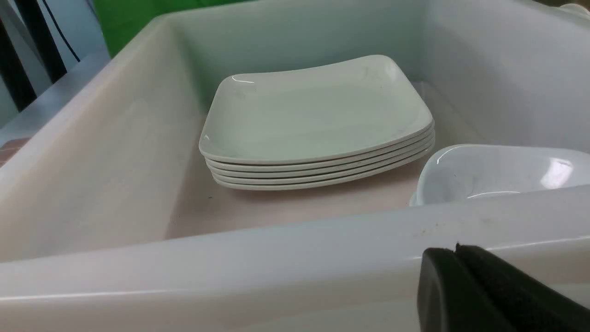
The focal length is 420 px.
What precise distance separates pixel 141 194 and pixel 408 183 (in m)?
0.247

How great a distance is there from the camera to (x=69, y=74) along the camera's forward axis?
884mm

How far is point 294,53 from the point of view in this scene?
58.4 centimetres

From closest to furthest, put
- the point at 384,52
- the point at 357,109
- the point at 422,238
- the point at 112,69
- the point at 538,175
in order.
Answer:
the point at 422,238
the point at 538,175
the point at 112,69
the point at 357,109
the point at 384,52

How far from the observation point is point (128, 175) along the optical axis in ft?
1.143

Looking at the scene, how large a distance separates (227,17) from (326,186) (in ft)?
0.944

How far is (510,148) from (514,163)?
0.038ft

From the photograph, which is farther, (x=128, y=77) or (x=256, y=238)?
(x=128, y=77)

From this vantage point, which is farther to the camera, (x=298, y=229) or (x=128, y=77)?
(x=128, y=77)

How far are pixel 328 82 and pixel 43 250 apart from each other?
15.28 inches

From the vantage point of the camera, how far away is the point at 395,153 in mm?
382

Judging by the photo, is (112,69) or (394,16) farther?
(394,16)

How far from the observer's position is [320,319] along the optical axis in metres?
0.144

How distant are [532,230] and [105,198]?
0.278m

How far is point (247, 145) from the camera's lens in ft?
1.439

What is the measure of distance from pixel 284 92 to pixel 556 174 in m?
0.330

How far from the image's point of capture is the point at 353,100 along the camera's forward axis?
1.623 feet

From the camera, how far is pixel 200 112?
569mm

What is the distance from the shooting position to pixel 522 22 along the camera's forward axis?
14.57 inches

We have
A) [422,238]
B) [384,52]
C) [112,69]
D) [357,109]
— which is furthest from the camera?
[384,52]

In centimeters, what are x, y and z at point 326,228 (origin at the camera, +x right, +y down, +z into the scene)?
(1.1, 2.1, 15.3)

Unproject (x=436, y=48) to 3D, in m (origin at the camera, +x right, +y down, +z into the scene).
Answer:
(0.186, -0.165, 0.559)

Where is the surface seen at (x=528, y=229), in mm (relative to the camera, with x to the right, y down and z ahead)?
(78, 20, 141)
